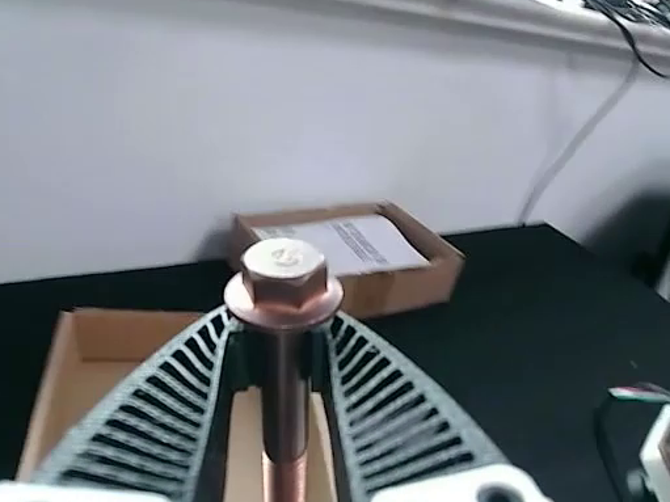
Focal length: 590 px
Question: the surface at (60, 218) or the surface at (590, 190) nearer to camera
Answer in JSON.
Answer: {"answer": "surface at (60, 218)"}

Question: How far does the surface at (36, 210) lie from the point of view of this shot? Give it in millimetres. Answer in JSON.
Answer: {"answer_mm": 525}

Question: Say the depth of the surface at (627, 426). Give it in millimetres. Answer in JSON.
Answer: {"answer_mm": 535}

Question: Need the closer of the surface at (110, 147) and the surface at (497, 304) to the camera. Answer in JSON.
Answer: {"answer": "surface at (110, 147)"}

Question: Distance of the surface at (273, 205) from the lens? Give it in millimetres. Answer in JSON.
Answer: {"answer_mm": 645}

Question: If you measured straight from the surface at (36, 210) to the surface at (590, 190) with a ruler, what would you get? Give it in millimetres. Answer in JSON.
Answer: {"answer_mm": 795}

